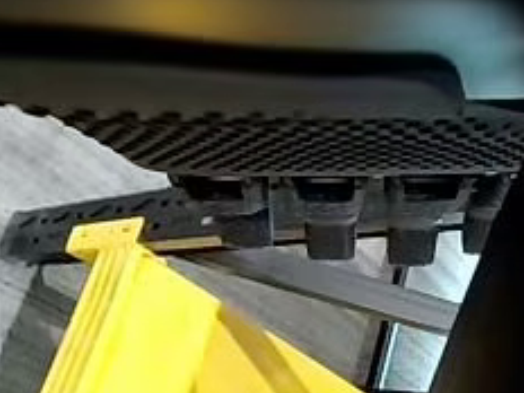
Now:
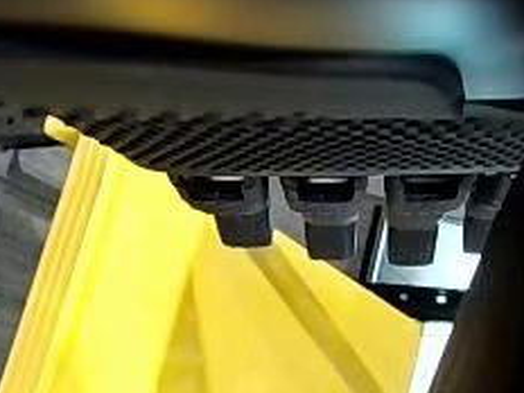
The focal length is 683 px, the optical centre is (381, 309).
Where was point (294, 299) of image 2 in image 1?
out of view
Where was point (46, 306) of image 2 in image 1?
out of view
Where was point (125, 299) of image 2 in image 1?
out of view
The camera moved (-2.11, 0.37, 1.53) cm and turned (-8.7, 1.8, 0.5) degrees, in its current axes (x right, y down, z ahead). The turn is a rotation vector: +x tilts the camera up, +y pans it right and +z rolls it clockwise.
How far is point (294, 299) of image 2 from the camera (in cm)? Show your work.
In image 1: out of view, so can't triangulate
Estimated depth ~ 64.5 cm
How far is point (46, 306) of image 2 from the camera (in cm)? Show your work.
In image 1: out of view, so can't triangulate
Estimated depth ~ 47.1 cm
